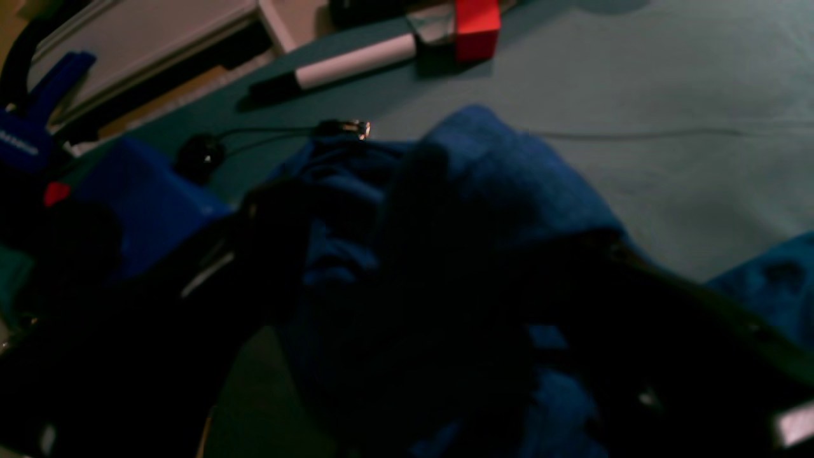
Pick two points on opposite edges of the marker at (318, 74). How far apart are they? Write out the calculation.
Actual size ≈ 14.6 cm
Edge pixels: (251, 97), (416, 43)
Size in the image = √((416 − 251)² + (97 − 43)²) = 174 px
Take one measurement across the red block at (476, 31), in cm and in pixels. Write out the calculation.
Actual size ≈ 3.3 cm
Edge pixels: (456, 31), (499, 31)
Size in the image = 499 − 456 = 43 px
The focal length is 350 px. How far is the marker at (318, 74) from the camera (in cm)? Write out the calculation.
Depth = focal length × actual size ÷ size in the image = 350 × 14.6 ÷ 174 = 29.4 cm
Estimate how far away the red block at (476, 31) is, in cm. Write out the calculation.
Depth = focal length × actual size ÷ size in the image = 350 × 3.3 ÷ 43 = 26.9 cm
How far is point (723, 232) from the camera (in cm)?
22.5
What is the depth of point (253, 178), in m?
0.28
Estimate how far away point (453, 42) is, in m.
0.29
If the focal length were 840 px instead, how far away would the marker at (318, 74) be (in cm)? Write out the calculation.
Depth = focal length × actual size ÷ size in the image = 840 × 14.6 ÷ 174 = 70.5 cm
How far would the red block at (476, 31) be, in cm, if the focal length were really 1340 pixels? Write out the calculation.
Depth = focal length × actual size ÷ size in the image = 1340 × 3.3 ÷ 43 = 102.8 cm
